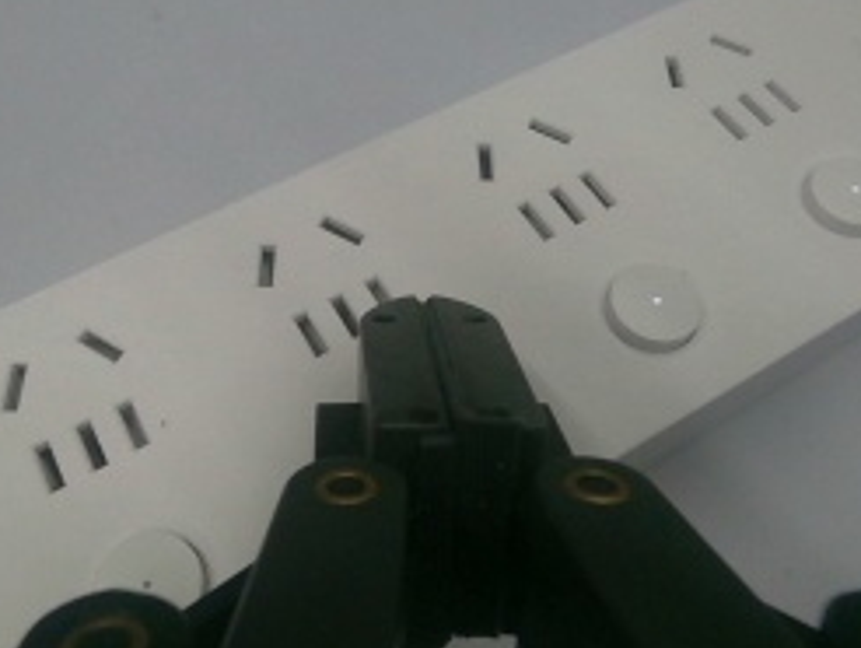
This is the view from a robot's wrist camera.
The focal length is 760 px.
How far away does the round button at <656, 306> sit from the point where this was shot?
approximately 11.7 cm
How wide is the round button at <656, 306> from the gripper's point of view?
approximately 1.5 cm
